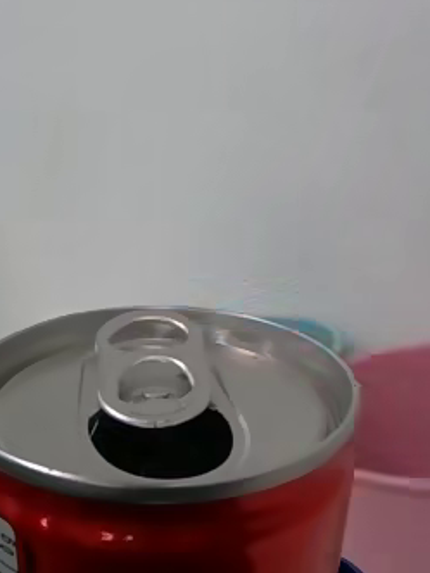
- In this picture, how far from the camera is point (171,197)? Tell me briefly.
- In camera coordinates, point (171,197) has a depth of 61.4 cm.
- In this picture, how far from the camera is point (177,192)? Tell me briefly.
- In camera coordinates, point (177,192) has a depth of 60.7 cm.
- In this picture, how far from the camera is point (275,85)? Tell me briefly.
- In camera coordinates, point (275,85) has a depth of 49.3 cm.
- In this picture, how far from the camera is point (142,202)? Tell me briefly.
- In camera coordinates, point (142,202) has a depth of 65.0 cm.
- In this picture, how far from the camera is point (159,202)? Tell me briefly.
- In camera coordinates, point (159,202) has a depth of 62.9 cm.
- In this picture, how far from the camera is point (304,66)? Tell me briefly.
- In camera coordinates, point (304,66) has a depth of 47.1 cm.
